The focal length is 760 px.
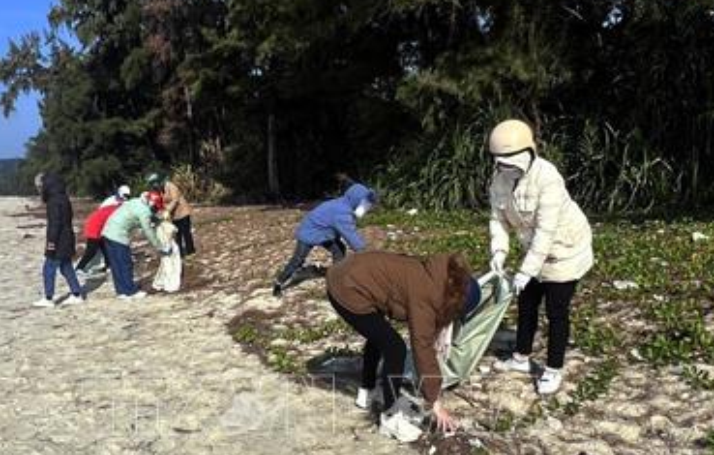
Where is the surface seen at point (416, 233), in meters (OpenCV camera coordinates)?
(0.97, 0.08, 12.53)

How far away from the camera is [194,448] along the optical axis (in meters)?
5.27

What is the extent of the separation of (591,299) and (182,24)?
2514cm

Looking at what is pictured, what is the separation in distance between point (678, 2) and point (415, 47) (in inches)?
252

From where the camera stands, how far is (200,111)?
32.9m

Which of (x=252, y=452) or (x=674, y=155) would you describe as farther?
(x=674, y=155)

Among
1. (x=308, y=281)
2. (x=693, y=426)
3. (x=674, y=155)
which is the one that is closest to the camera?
(x=693, y=426)

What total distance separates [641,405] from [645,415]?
15cm

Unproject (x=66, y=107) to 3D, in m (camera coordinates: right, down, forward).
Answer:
(-14.69, -6.06, 37.40)

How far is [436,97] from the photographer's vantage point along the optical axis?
49.5 ft

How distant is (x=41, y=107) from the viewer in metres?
39.6

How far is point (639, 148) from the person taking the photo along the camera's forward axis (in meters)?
14.3

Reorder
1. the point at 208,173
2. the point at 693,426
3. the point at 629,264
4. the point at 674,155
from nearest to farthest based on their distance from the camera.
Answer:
1. the point at 693,426
2. the point at 629,264
3. the point at 674,155
4. the point at 208,173

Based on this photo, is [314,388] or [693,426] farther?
[314,388]

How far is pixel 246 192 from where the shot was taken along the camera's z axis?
27874 millimetres

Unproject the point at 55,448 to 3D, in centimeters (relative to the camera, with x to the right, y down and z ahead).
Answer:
(-209, 152, 530)

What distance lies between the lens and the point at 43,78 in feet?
136

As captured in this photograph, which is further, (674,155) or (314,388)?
(674,155)

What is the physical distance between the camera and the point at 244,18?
18843 mm

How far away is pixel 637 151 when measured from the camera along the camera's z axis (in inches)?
563

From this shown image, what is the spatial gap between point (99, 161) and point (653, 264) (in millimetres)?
32446

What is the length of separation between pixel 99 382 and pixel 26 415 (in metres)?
0.87

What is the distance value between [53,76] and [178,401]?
39.3 meters
